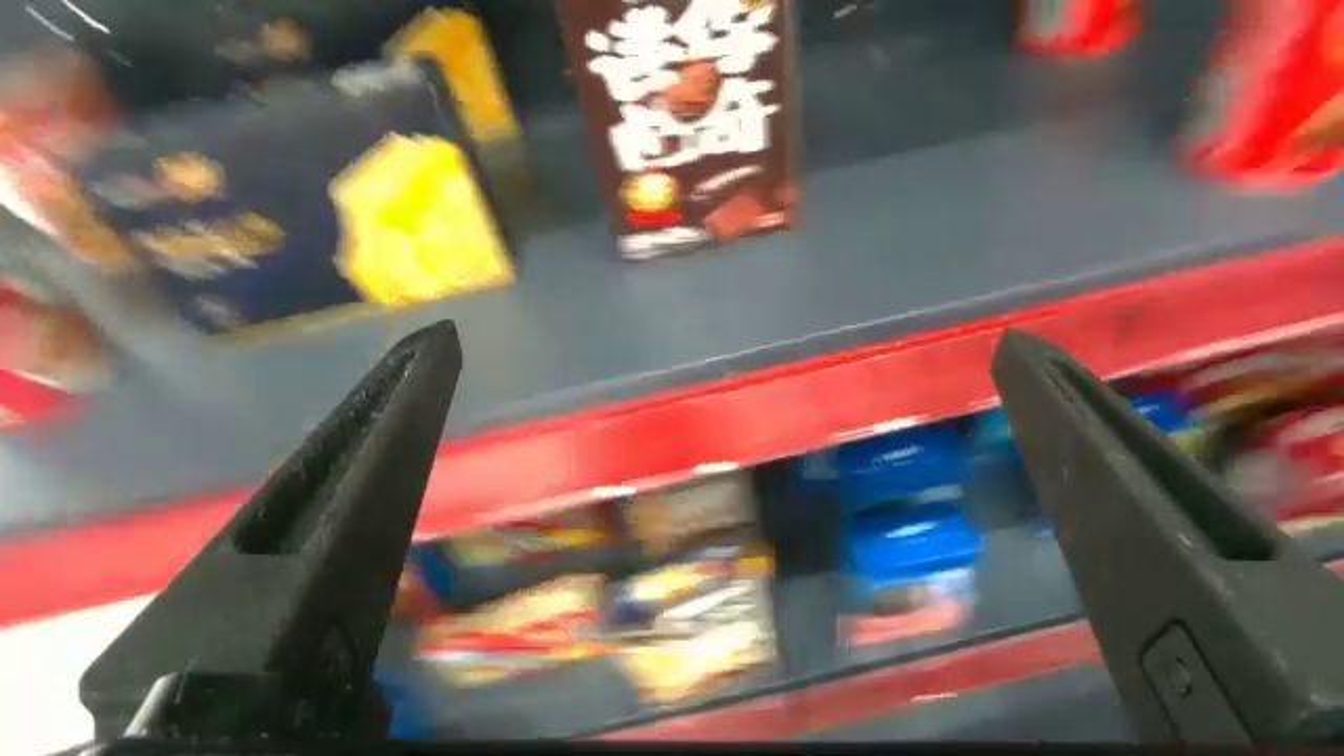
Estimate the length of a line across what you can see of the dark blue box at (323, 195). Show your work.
True size ≈ 16.0 cm
Edges: (116, 233), (478, 167)
Size in pixels = √((478 − 116)² + (233 − 167)²) = 368 px
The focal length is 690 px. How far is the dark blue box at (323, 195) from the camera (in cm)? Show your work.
Distance from the camera = focal length × true size / size in pixels = 690 × 16.0 / 368 = 30.0 cm
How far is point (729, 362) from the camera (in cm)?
28.4
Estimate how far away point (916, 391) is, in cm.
28.6
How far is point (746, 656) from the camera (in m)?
0.561
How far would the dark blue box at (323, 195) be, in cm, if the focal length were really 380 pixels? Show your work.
Distance from the camera = focal length × true size / size in pixels = 380 × 16.0 / 368 = 16.5 cm
